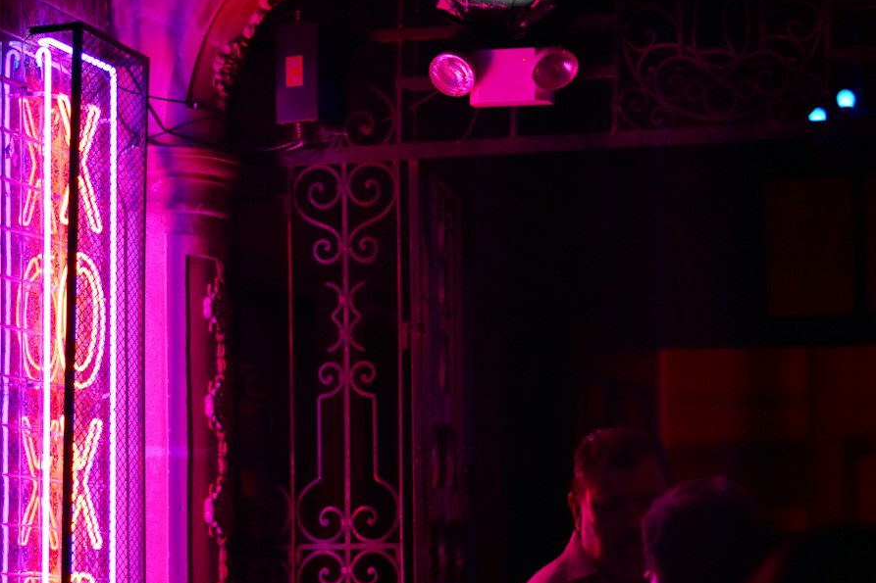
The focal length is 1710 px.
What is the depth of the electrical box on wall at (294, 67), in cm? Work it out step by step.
Opposite edges: (297, 21), (297, 123)
Real size ≈ 39.4 cm
Size in the image = 123 − 21 = 102 px
Depth = focal length × real size ÷ size in the image = 1710 × 39.4 ÷ 102 = 660.5 cm
